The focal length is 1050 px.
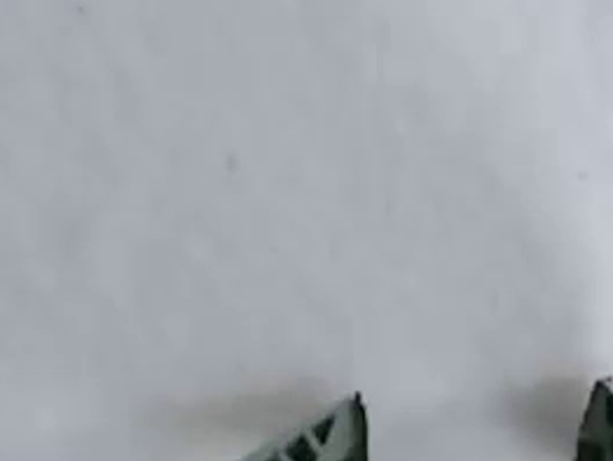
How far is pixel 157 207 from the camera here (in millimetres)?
129

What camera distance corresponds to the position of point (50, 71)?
128 mm

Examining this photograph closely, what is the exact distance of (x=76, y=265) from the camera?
0.131 m

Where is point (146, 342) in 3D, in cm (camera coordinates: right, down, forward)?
(-1.9, 1.4, 13.1)

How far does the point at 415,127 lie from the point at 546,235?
0.020m

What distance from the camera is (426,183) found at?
125mm

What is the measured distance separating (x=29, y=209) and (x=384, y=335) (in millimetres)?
45

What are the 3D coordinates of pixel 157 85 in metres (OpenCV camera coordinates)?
(-0.017, -0.017, 0.127)

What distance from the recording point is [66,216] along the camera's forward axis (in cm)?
13.0

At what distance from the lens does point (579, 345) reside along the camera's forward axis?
4.94 inches

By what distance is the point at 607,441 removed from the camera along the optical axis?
10.3 centimetres

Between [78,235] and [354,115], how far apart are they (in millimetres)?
36

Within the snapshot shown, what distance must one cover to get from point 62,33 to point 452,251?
5.2 centimetres

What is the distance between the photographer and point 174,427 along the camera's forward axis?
5.22 inches

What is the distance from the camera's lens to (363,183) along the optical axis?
12.6cm

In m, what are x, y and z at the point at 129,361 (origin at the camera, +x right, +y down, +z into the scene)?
(-0.021, 0.016, 0.132)

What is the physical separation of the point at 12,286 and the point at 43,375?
11 mm
